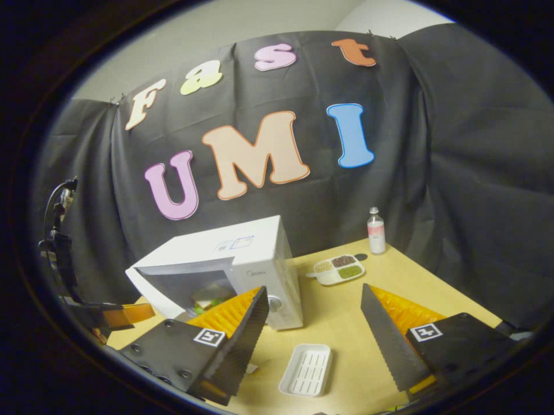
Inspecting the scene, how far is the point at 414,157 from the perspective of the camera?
615 mm

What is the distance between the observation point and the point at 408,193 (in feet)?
2.19

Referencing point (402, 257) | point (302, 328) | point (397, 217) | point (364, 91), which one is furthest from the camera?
point (397, 217)

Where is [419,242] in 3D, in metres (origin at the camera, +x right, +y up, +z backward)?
(0.692, -0.198, -0.702)

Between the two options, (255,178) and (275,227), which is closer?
(275,227)

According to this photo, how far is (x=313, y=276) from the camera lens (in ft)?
1.87

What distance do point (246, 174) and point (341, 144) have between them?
0.37 m

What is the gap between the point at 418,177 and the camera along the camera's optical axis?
2.101 feet

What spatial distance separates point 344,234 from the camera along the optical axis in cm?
71.6

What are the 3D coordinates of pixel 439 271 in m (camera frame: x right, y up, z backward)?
(0.854, -0.402, -0.652)

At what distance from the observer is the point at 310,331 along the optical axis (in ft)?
1.11

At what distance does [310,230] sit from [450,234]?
70.1 cm

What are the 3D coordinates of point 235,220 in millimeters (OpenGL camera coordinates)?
(-164, -57, -717)

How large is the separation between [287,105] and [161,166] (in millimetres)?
594

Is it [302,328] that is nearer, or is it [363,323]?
[363,323]

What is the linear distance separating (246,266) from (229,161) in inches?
18.62

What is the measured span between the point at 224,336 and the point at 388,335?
8.7cm

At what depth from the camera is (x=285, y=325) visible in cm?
34.1

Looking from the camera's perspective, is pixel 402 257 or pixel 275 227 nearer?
pixel 275 227

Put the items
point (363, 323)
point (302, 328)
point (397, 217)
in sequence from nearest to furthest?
point (363, 323) < point (302, 328) < point (397, 217)

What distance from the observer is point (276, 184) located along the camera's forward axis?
2.201 ft

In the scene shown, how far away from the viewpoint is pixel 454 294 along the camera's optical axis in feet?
0.81

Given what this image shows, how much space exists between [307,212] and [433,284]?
1.711 feet
